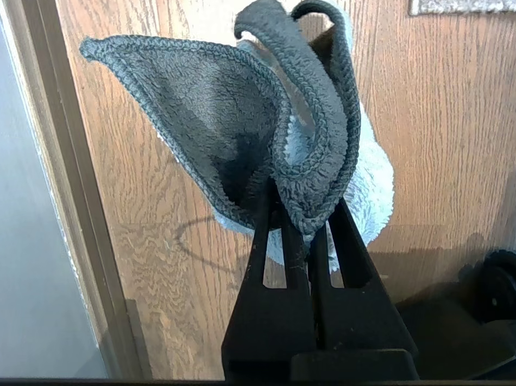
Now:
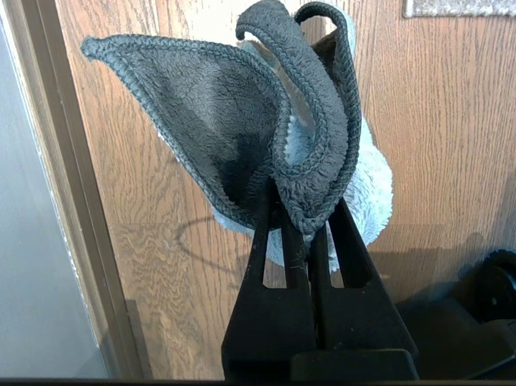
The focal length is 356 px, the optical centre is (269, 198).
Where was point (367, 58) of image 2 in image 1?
[368, 58]
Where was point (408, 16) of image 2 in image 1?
[413, 14]
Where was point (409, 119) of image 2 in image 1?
[410, 119]
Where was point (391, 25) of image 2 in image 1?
[392, 25]
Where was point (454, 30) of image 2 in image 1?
[455, 30]
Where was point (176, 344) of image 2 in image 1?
[176, 344]
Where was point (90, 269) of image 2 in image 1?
[90, 269]
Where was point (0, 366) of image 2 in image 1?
[0, 367]
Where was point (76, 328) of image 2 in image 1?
[76, 328]
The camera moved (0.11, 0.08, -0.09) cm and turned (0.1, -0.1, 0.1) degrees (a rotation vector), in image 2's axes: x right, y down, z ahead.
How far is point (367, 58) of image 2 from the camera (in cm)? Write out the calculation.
In image 1: (368, 58)
Lens distortion: small
Corrected for the turn = (368, 58) rotated by (-0.1, 0.1, -0.1) degrees = (368, 58)
Parallax in x = 368 − 367 = 1 px, too small to triangulate
Estimated depth ≈ 42.5 cm
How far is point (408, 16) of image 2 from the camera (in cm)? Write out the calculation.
In image 1: (413, 14)
Lens distortion: small
Corrected for the turn = (413, 14) rotated by (-0.1, 0.1, -0.1) degrees = (413, 14)
Parallax in x = 413 − 408 = 5 px, too small to triangulate
Estimated depth ≈ 40.3 cm
